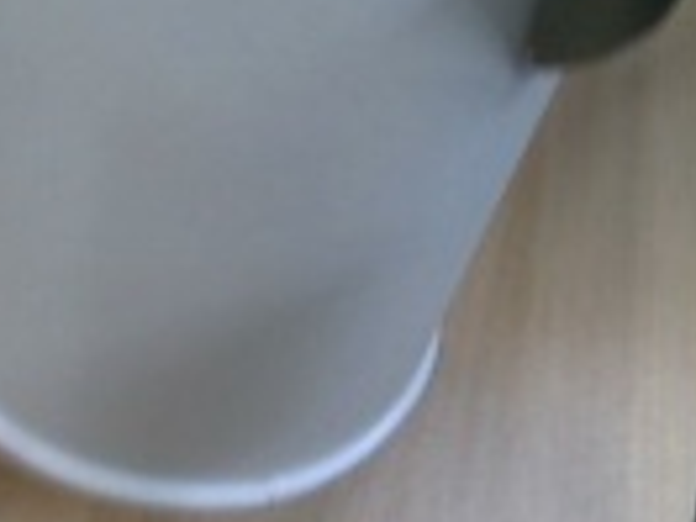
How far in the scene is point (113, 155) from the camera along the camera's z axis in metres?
0.133

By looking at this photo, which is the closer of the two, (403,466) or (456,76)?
(456,76)

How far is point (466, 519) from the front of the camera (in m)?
0.218

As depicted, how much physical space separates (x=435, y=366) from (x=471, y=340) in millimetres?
12

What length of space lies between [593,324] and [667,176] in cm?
5.8

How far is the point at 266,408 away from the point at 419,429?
69 mm

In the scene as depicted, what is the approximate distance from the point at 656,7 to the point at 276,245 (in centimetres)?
4.9

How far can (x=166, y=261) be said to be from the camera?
140 millimetres

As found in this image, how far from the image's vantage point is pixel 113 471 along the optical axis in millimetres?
164

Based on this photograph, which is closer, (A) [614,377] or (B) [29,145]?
(B) [29,145]

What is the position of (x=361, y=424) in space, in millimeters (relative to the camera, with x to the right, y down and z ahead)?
(1, 25, 178)

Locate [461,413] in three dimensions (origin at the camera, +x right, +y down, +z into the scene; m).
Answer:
(0.021, 0.030, 0.231)

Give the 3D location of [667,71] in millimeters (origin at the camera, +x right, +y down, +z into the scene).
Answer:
(80, -49, 327)

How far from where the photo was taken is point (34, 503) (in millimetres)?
180

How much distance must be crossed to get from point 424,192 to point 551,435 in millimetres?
110

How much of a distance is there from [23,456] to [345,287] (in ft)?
0.183

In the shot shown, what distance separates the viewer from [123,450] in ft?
0.530

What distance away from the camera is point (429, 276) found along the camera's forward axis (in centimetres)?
15.8

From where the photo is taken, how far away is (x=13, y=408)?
0.161 m

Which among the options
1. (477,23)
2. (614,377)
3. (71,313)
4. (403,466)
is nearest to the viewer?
(477,23)

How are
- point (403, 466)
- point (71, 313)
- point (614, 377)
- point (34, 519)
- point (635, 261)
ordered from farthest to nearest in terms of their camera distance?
1. point (635, 261)
2. point (614, 377)
3. point (403, 466)
4. point (34, 519)
5. point (71, 313)

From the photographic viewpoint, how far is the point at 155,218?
13.6 centimetres

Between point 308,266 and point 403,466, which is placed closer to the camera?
point 308,266
